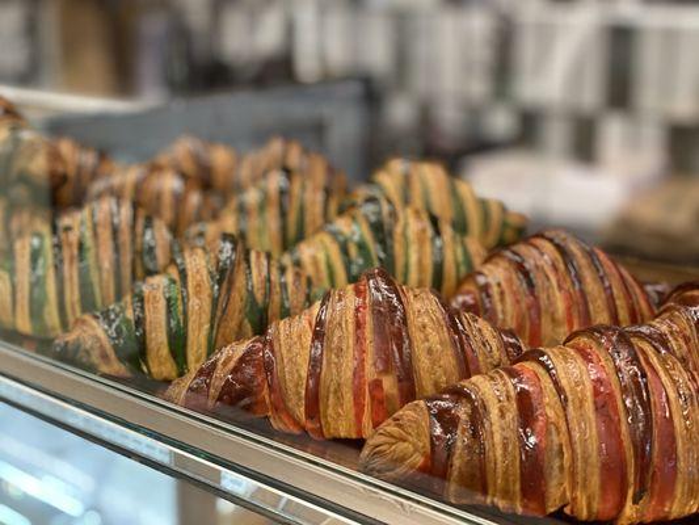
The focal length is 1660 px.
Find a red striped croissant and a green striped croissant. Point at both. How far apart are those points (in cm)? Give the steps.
Red striped croissant: at (348, 361), depth ≈ 71.4 cm
Green striped croissant: at (188, 313), depth ≈ 79.4 cm
Offset in the image plane ≈ 7.9 cm
Depth offset = 79.4 − 71.4 = 8.0 cm
Straight-line distance = √(offset in the image plane² + depth offset²) = √(7.9² + 8.0²) = 11.2 cm
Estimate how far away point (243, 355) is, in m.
0.745
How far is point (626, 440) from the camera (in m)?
0.660
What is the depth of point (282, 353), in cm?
73.0
